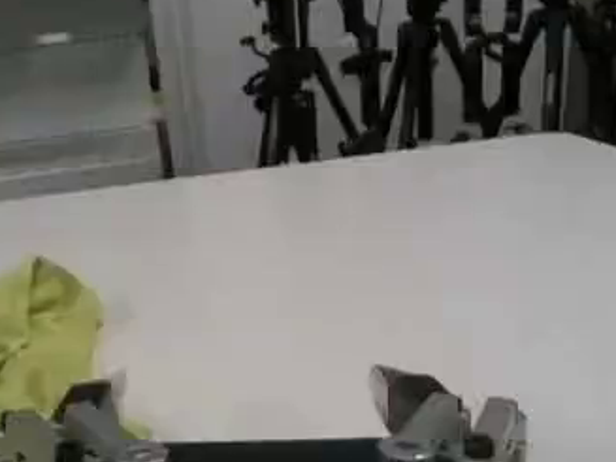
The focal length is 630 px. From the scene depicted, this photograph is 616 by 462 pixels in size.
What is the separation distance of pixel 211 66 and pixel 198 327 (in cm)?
132.0

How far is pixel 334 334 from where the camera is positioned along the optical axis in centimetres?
32.0

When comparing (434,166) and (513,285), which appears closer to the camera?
(513,285)

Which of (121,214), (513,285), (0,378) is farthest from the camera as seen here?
(121,214)

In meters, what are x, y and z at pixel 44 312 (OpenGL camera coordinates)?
(-0.164, -0.050, -0.371)

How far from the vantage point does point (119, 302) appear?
378 mm

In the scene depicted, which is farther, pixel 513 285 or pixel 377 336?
pixel 513 285

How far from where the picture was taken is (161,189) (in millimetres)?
638

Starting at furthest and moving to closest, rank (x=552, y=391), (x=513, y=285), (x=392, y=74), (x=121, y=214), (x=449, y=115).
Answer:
1. (x=449, y=115)
2. (x=392, y=74)
3. (x=121, y=214)
4. (x=513, y=285)
5. (x=552, y=391)

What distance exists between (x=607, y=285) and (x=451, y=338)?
102 millimetres

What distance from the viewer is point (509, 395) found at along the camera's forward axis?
0.861 feet

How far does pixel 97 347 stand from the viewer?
0.323 m

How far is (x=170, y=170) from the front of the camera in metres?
0.976

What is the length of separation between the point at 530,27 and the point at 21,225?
111.7 centimetres

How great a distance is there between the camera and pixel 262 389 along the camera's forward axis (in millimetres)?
278

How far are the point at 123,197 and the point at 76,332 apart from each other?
0.310 m

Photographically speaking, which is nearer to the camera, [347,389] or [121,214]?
[347,389]

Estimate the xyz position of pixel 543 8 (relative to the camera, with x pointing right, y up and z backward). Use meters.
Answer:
(0.458, 0.435, -1.298)

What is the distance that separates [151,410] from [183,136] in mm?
1308

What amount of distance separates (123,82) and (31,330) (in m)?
1.157

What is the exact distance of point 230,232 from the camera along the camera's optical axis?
49.1 centimetres

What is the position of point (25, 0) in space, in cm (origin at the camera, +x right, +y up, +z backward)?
(-62.0, 50.3, -132.0)

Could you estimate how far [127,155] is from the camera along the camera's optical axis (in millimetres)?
1144
